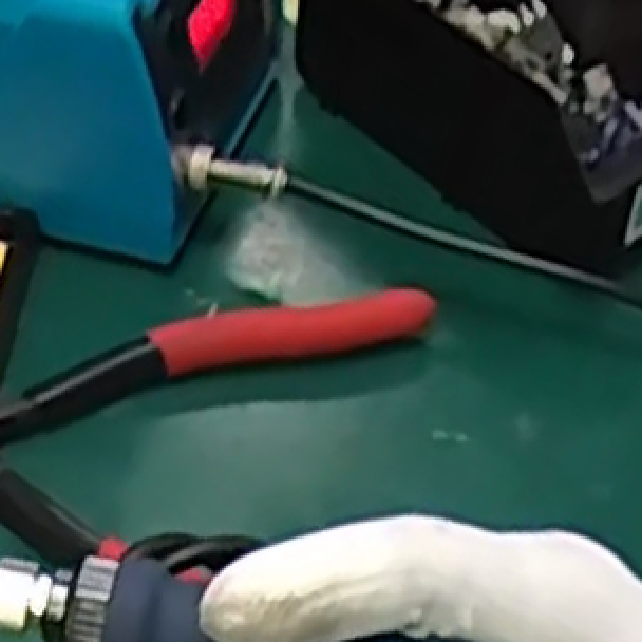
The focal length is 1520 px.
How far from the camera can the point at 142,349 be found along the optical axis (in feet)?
1.467

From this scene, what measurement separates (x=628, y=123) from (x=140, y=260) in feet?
0.641

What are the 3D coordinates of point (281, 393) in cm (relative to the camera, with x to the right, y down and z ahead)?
(-1.2, 2.2, 45.4)

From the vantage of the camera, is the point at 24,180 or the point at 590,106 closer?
the point at 24,180

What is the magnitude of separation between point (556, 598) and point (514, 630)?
12 mm

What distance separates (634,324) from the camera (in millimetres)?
477

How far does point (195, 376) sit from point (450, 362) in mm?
84

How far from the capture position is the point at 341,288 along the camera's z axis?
51.3 cm

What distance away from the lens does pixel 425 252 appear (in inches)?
19.30

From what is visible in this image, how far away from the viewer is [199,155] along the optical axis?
0.489 metres

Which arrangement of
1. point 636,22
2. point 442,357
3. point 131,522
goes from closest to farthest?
point 131,522, point 442,357, point 636,22

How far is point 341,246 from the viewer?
50.2cm

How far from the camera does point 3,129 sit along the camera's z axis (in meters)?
0.478

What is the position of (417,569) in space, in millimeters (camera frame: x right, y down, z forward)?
(18, 46, 278)

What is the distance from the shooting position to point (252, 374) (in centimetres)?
45.8

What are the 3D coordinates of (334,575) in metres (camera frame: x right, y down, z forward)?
(0.002, 0.046, 0.270)

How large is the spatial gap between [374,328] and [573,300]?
6.5cm

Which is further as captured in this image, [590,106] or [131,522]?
[590,106]

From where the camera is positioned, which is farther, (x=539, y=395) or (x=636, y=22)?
(x=636, y=22)

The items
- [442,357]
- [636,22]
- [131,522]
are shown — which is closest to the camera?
[131,522]

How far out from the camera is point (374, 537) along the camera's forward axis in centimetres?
28.0

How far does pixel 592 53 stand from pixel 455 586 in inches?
13.30
